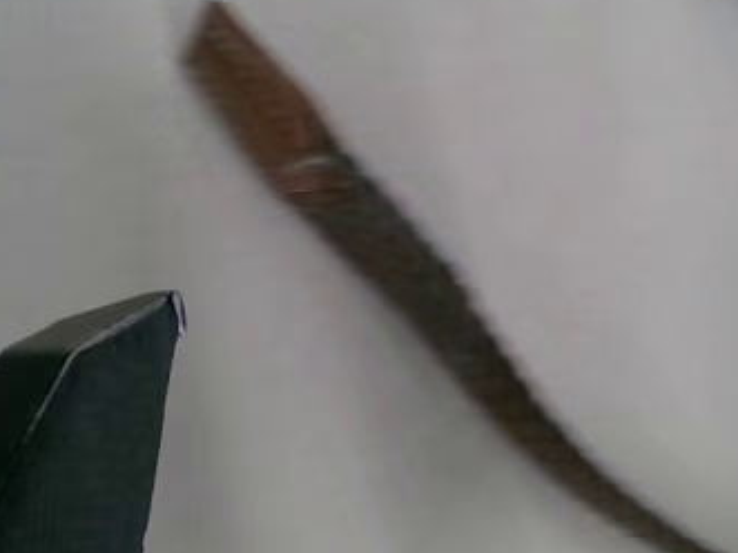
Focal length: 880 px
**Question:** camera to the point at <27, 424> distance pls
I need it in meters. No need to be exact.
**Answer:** Depth: 0.07 m.

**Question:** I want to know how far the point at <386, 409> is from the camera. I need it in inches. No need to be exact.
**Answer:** 6 in or so.

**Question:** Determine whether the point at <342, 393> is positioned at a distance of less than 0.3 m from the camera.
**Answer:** yes

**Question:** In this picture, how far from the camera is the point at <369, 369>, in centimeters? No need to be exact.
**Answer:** About 15 cm from the camera.

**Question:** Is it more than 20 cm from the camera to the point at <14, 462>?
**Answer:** no

